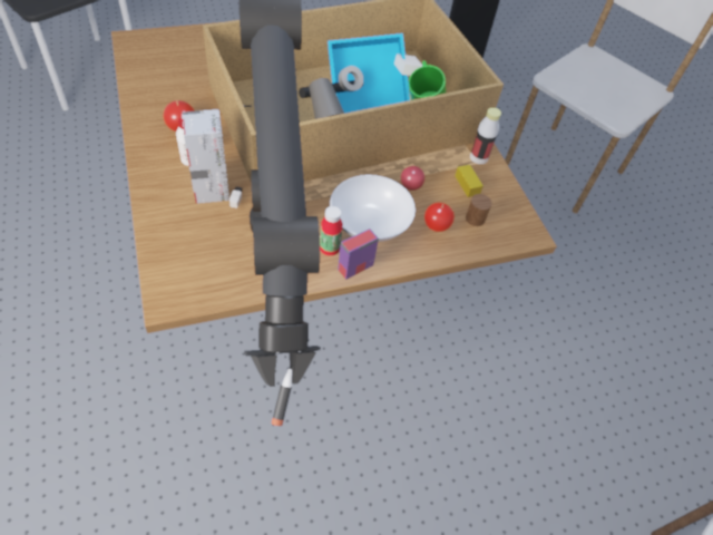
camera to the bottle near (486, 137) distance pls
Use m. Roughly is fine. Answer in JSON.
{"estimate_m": 1.4}
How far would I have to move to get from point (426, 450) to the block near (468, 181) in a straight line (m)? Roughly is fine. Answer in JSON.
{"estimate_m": 1.0}
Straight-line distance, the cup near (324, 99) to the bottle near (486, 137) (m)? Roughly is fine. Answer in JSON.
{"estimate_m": 0.4}
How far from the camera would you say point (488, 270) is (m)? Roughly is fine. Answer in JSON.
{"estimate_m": 2.4}
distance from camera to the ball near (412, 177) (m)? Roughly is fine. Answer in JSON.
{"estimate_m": 1.4}
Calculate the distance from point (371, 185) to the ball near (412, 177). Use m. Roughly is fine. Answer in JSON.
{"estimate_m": 0.1}
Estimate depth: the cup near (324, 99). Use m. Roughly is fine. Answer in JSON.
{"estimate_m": 1.4}
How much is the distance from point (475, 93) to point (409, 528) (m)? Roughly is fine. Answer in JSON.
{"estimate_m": 1.3}
